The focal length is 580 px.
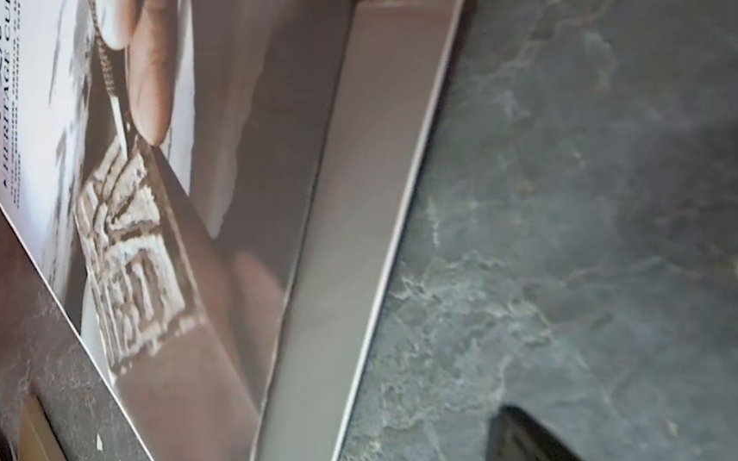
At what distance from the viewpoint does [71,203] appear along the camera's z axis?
0.750ft

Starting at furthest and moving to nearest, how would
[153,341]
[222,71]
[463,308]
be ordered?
[153,341], [463,308], [222,71]

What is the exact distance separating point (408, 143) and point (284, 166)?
3.4 centimetres

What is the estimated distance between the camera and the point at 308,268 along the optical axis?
0.484ft

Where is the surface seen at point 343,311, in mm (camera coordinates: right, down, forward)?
(-8, 20, 169)

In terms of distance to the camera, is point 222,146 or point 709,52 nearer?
point 709,52

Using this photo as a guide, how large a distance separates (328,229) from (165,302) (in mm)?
73

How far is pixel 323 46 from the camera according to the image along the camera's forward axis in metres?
0.125

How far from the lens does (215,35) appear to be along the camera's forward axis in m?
0.148

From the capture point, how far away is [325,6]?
0.122 meters

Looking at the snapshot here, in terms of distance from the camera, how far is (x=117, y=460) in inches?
12.90

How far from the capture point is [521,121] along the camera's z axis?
0.152m

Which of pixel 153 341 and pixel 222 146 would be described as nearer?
pixel 222 146

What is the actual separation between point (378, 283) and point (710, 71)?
0.286 ft

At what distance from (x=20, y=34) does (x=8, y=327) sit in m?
0.310

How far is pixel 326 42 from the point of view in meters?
0.124

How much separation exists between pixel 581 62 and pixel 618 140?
1.7 centimetres

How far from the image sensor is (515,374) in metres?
0.164

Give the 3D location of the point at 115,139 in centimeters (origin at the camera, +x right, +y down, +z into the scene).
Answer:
(-8.9, -2.9, 19.2)

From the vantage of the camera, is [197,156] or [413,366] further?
[413,366]

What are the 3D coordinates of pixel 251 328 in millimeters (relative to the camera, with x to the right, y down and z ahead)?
(-32, 24, 160)

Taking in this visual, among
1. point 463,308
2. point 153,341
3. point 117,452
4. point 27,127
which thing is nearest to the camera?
point 463,308

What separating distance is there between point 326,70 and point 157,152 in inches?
3.02
